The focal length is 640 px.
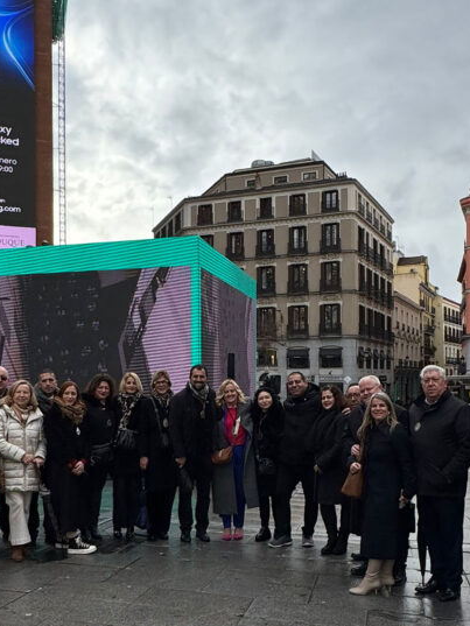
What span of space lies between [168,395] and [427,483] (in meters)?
3.19

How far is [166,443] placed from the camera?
22.7 ft

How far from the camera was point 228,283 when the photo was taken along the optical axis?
1571 centimetres

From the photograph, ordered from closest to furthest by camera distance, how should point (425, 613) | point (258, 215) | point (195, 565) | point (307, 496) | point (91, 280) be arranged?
point (425, 613)
point (195, 565)
point (307, 496)
point (91, 280)
point (258, 215)

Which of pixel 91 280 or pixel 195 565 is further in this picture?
pixel 91 280

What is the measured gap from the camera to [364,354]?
182 ft

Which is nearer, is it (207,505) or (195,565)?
(195,565)

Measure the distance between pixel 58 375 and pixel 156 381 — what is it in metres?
7.61

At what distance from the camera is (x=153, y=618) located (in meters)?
4.47

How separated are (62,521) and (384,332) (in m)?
57.8

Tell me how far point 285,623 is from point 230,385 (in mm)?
3210

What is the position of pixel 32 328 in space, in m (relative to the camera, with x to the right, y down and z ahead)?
(-4.59, 0.36, 14.54)

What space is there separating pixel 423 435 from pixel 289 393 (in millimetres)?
1871

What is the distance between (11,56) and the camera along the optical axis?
44065mm

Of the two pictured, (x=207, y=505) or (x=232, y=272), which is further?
(x=232, y=272)

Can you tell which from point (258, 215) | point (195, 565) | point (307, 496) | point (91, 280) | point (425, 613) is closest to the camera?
point (425, 613)

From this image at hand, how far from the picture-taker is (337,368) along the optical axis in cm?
5355

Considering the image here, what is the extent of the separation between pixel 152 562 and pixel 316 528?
2615 millimetres

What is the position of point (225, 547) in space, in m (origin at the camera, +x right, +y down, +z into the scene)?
(-0.10, 2.52, 6.72)

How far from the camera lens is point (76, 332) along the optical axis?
46.1 ft

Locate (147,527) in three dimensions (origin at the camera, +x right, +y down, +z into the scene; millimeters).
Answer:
(-1011, 2478, 7218)

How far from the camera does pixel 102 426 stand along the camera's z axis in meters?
6.63

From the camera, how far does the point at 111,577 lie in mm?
5491
